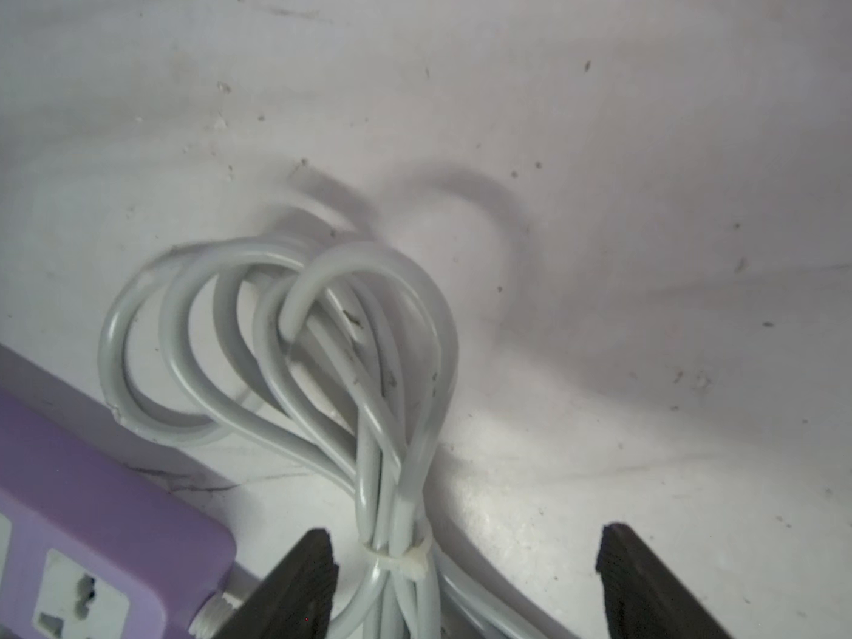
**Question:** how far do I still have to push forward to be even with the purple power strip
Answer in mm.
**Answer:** Around 24 mm to go.

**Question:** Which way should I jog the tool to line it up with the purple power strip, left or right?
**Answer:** Looks like left.

